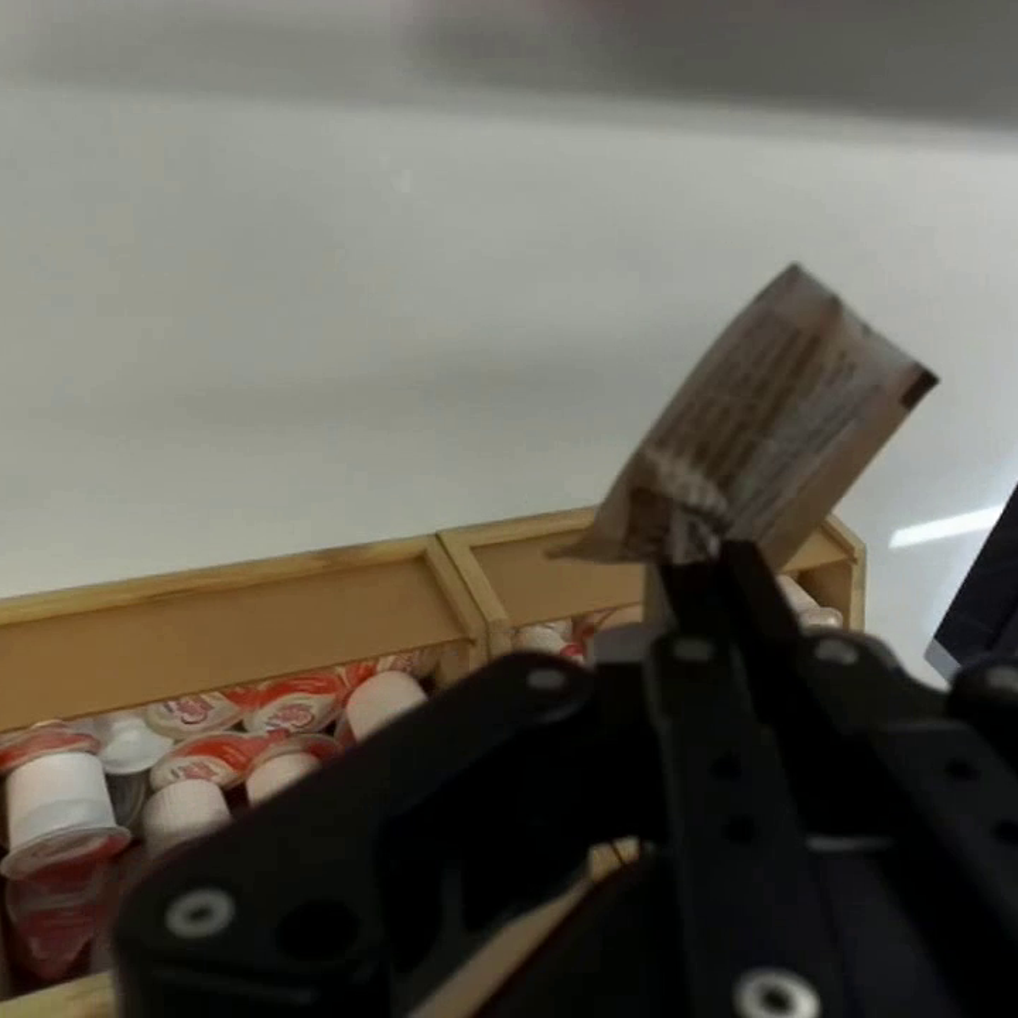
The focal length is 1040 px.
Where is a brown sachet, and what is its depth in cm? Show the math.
Location: (765, 417)
Edge pixels: (659, 562), (861, 319)
Apparent size = √((861 − 659)² + (562 − 319)²) = 316 px
Physical size ≈ 4.7 cm
Distance from the camera = focal length × physical size / apparent size = 1040 × 4.7 / 316 = 15.5 cm
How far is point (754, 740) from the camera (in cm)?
10.3
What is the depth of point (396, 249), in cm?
29.8
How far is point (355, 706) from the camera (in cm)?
34.9
